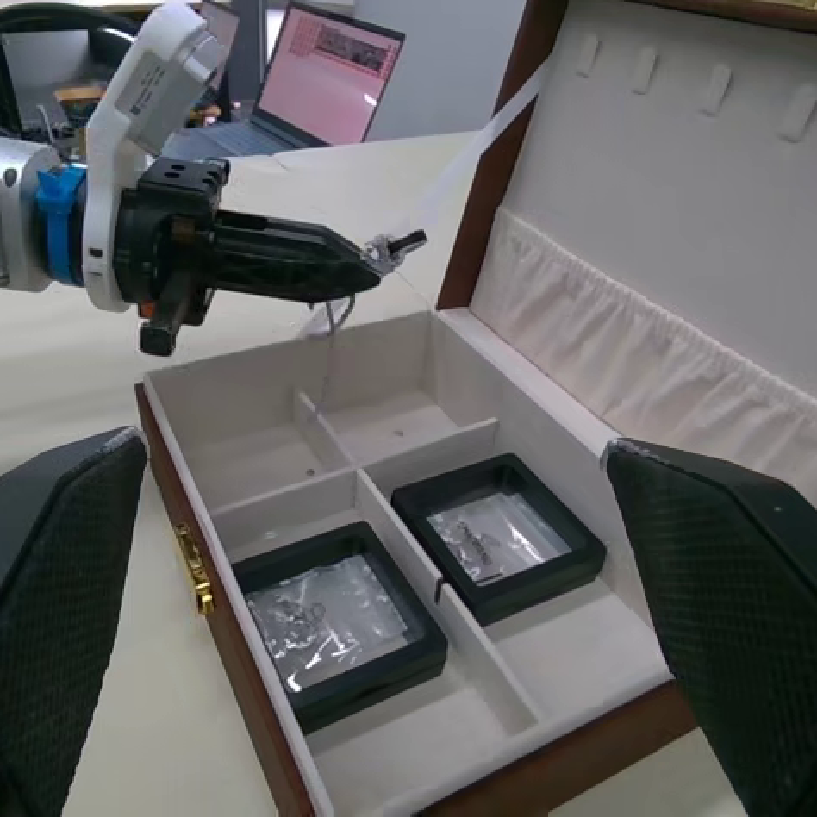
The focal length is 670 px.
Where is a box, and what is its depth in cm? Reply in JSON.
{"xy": [502, 536], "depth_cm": 29.5}
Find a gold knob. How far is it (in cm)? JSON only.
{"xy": [195, 566], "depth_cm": 24.1}
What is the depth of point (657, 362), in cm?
27.3
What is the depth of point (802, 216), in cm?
22.4
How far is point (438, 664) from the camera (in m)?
0.248
